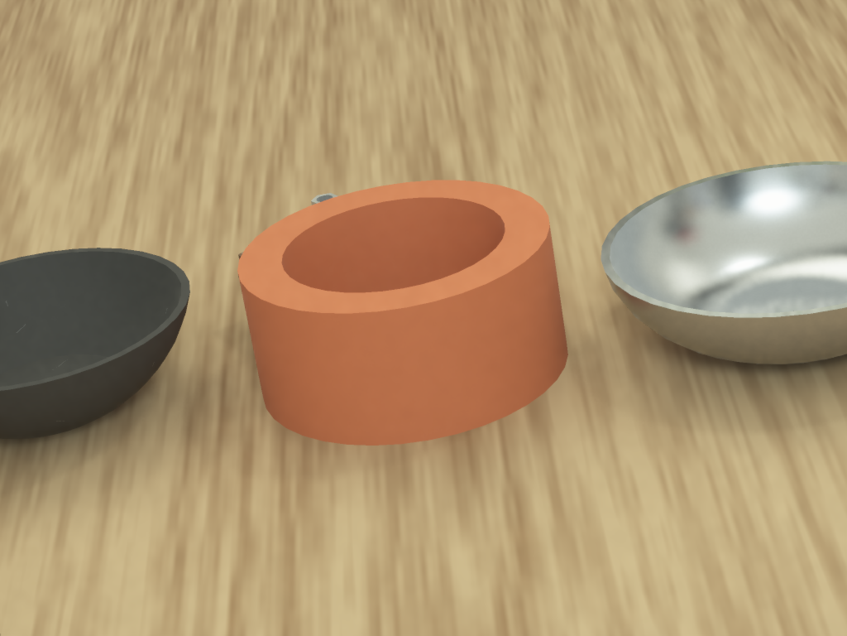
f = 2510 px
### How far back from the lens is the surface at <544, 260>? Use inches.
32.6 inches

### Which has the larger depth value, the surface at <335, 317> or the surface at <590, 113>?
the surface at <590, 113>

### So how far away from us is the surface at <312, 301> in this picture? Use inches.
31.9 inches

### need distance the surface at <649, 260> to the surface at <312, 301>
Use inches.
5.1 inches

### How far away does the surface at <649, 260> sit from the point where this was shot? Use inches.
34.3 inches

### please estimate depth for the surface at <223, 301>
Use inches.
37.1 inches

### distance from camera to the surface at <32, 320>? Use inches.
36.1 inches

